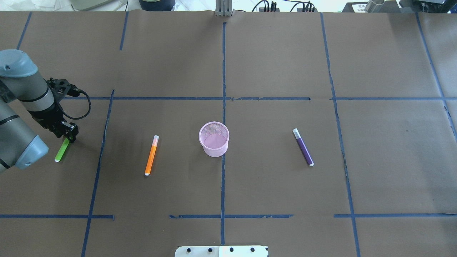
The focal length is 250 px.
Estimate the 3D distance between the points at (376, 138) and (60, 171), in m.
1.048
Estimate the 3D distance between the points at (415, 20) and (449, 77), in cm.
27.5
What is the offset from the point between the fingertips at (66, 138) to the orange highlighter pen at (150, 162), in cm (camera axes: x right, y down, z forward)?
28.7, 7.6, -2.8
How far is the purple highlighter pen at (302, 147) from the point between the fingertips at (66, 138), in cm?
78.6
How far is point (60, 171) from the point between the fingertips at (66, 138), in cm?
11.1
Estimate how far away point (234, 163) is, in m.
0.818
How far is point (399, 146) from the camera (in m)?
0.837
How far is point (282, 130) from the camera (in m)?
0.858
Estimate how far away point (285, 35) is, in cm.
99.5
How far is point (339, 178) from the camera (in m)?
0.798
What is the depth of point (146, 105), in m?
0.888
